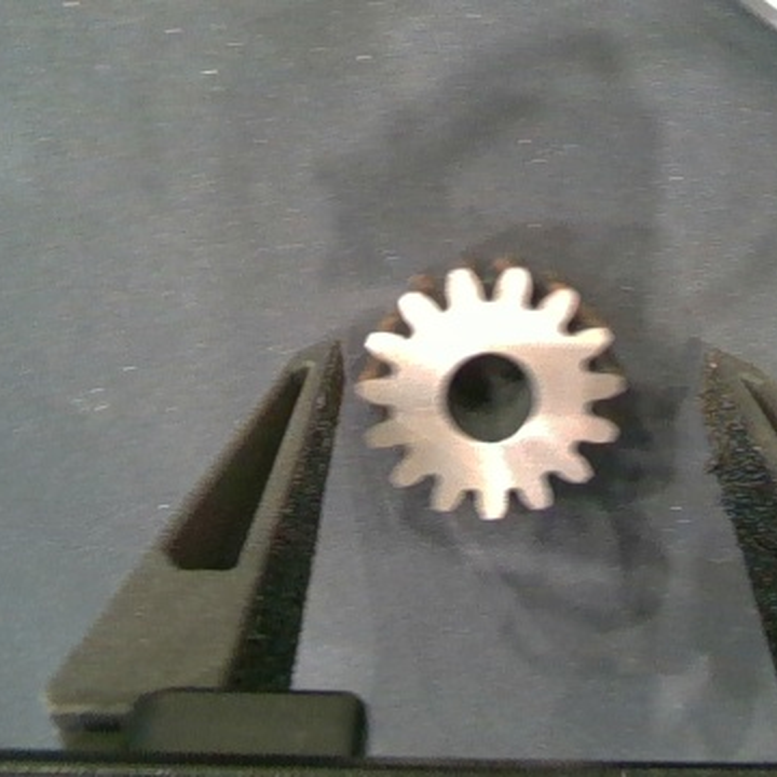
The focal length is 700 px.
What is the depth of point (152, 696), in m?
0.06
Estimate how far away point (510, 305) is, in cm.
10.7
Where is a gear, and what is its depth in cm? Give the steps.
Pixel: (488, 346)
Edge pixels: (463, 268), (514, 491)
Size in pixels = √((514 − 463)² + (491 − 268)²) = 229 px
Actual size ≈ 3.7 cm
Distance from the camera = focal length × actual size / size in pixels = 700 × 3.7 / 229 = 11.3 cm
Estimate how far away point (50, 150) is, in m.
0.12
